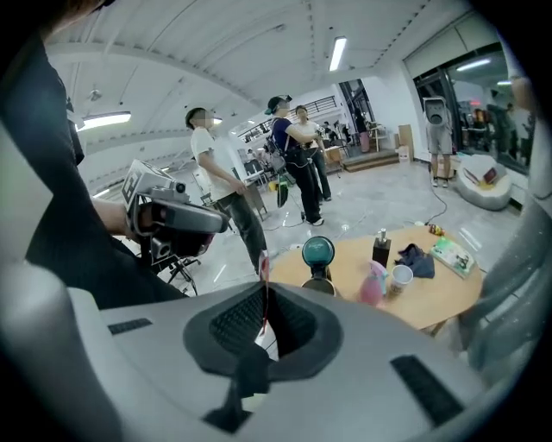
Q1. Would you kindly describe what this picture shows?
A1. This fisheye view shows a bright indoor room with a shiny floor where several people are standing, with a wooden-topped table of small items nearby and a grey device in the foreground.

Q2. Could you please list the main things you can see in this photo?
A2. In view are several people, a wooden-topped table with a bottle, a cup, a dark cloth and other small items, ceiling lights, large windows, and parts of a grey device in the foreground.

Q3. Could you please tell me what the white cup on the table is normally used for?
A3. A cup is normally used for holding drinks.

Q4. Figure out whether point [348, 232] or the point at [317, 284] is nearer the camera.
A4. The point at [317, 284].

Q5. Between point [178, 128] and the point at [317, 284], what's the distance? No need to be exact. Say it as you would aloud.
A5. Four hundred ten centimetres.

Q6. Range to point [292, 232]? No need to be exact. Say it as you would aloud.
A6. One hundred eighty-three centimetres.

